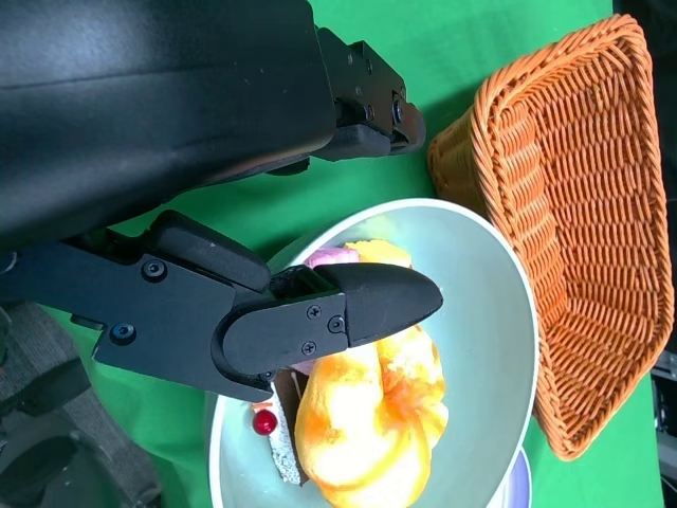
The distance from the camera to the point at (357, 195) is 0.288 m.
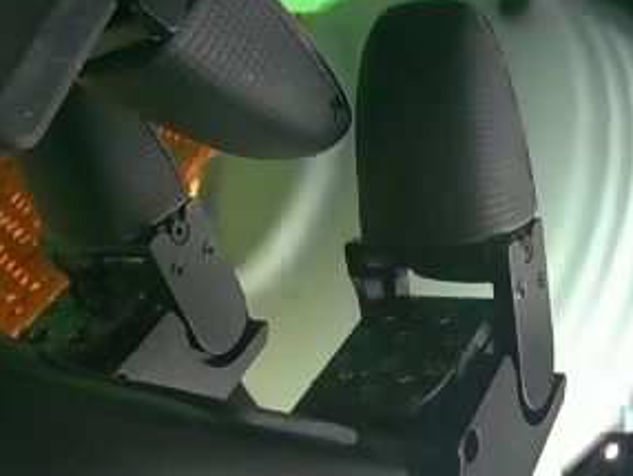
The distance from the camera to the point at (618, 273) is 0.241 m.
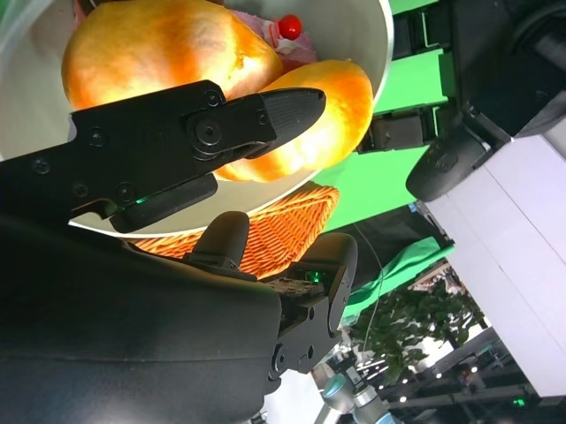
The distance from the camera to the point at (494, 280) is 2.401 m.
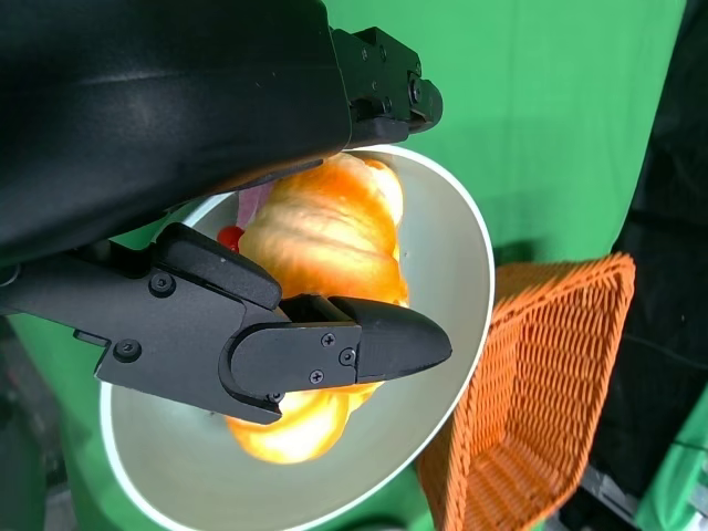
The distance from the camera to the point at (516, 395) is 0.471 m.
